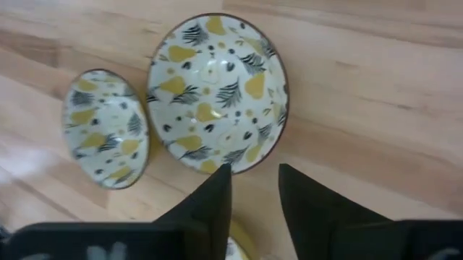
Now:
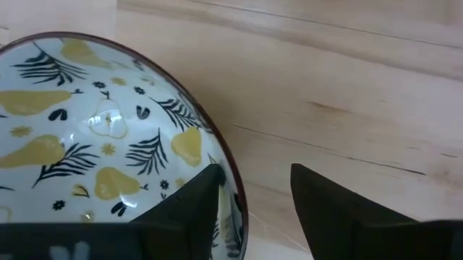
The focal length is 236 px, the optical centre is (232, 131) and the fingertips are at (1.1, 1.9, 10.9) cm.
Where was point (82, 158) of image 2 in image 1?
[192, 95]
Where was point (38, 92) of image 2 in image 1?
[184, 48]
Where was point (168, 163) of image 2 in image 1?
[242, 99]
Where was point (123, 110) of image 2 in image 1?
[219, 65]
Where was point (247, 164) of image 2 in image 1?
[297, 101]
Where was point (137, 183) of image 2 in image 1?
[220, 113]
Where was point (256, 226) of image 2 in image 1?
[292, 146]
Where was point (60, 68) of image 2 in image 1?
[199, 34]
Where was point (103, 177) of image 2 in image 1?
[201, 108]
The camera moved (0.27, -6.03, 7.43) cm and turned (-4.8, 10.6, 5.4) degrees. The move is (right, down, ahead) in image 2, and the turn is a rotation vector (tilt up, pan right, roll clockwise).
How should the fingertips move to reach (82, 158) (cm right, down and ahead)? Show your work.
Match in image 1: (192, 95)
Lens distortion: small
With the camera's turn undone = (192, 95) rotated by (4.8, -10.6, -5.4) degrees = (140, 78)
Disparity in y = 78 - 158 = -80 px
Pixels from centre = 78 - 131 = -53 px
Depth = (focal length * move down - pixels from centre * move ahead) / disparity = (236 * (-6.03) - (-53) * 7.43) / (-80) = (-1423.08 - (-393.79)) / (-80) = -1029.29 / (-80) = 12.9 cm
Right of the camera = (x - centre x) * depth / focal length = (82 - 232) * 12.9 / 236 = -8.2 cm
Down from the camera = (y - centre y) * depth / focal length = (158 - 131) * 12.9 / 236 = 1.5 cm
Offset = (right, down, depth) - fingertips = (-8.2, 1.5, 12.9) - (1.1, 1.9, 10.9) = (-9.3, -0.4, 2.0) cm
If I closed now, would that point be between the fingertips? no
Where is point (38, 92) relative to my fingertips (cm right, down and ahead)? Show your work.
Match in image 1: (184, 48)
Lens distortion: small
With the camera's turn undone = (184, 48) rotated by (4.8, -10.6, -5.4) degrees = (124, 27)
Disparity in x = 124 - 38 = 86 px
Pixels from centre = 124 - 232 = -108 px
Depth = (focal length * move right - pixels from centre * move ahead) / disparity = (236 * 0.27 - (-108) * 7.43) / 86 = (63.72 - (-802.44)) / 86 = 866.16 / 86 = 10.1 cm
Right of the camera = (x - centre x) * depth / focal length = (38 - 232) * 10.1 / 236 = -8.3 cm
Down from the camera = (y - centre y) * depth / focal length = (92 - 131) * 10.1 / 236 = -1.7 cm
Offset = (right, down, depth) - fingertips = (-8.3, -1.7, 10.1) - (1.1, 1.9, 10.9) = (-9.4, -3.6, -0.8) cm
If I closed now, would that point be between the fingertips? no
